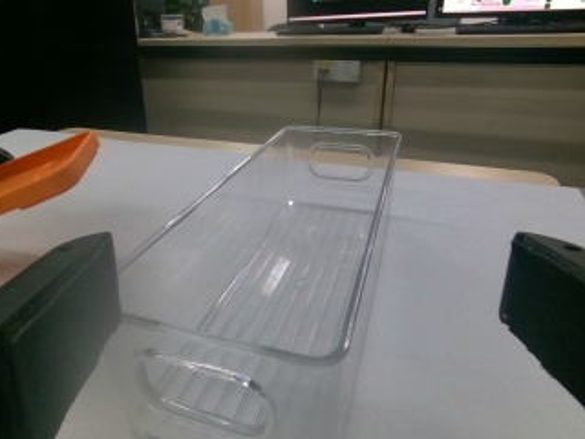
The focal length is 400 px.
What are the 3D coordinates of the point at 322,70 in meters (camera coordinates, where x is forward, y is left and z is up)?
(1.484, -0.110, 0.555)

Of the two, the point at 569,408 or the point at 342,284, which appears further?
the point at 342,284

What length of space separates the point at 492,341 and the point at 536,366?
0.075ft

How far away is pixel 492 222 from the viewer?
344 millimetres

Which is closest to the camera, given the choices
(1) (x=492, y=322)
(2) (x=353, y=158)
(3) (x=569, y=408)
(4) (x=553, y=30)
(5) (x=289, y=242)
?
(3) (x=569, y=408)

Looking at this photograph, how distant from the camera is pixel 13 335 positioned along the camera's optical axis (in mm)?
54

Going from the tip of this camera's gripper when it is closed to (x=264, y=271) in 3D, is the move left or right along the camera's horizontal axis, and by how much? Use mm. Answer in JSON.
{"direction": "left", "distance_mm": 23}

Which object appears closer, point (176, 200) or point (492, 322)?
point (492, 322)

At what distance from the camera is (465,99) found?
4.682 ft

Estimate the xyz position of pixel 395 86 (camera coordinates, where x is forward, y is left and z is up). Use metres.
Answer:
(1.469, -0.375, 0.484)

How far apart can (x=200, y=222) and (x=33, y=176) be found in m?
0.14

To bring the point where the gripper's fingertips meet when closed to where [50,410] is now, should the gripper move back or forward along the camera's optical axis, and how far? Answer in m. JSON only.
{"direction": "back", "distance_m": 0.051}

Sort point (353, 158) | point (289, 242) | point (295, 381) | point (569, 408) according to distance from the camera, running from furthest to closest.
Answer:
point (353, 158), point (289, 242), point (569, 408), point (295, 381)

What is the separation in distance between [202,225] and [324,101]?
143.0 centimetres

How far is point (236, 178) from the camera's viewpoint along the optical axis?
0.836 feet

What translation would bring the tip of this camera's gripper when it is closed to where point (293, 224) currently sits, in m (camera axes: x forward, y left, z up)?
(0.231, 0.003, 0.002)

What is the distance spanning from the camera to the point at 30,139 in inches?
23.57

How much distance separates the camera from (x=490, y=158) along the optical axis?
4.910 ft

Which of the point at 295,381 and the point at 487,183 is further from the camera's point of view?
the point at 487,183

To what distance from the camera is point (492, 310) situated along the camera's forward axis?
247mm

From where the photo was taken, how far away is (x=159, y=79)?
1.70m

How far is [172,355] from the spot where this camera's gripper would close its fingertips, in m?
0.06

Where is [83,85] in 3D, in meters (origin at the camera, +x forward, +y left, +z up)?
(1.422, 0.774, 0.497)

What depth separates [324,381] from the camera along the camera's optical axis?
0.12m

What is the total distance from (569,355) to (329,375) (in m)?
0.06

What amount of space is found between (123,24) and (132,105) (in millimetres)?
267

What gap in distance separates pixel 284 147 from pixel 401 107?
4.196 ft
